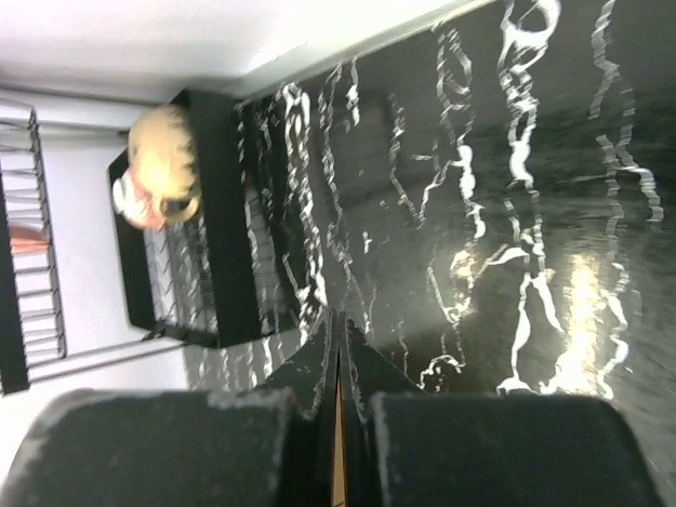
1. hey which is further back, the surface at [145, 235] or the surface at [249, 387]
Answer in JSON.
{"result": "surface at [145, 235]"}
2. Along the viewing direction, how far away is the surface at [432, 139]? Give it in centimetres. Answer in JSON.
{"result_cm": 25.3}
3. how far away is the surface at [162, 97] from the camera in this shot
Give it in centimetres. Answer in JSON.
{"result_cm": 46.5}
